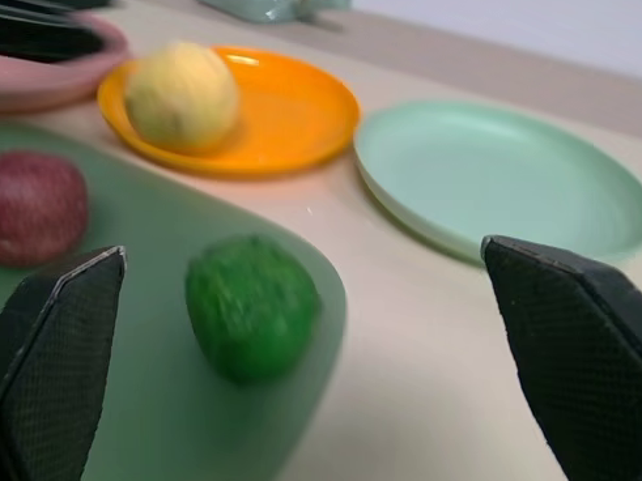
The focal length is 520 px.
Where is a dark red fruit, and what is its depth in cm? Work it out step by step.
Position in the image: (18, 201)
Opposite edges: (19, 150), (19, 267)
Span in the image = 267 - 150 = 117 px
Actual span ≈ 5.5 cm
Distance from the camera = focal length * actual span / span in the image = 520 * 5.5 / 117 = 24.4 cm
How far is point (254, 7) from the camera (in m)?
0.63
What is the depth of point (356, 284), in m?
0.27
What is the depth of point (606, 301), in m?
0.07
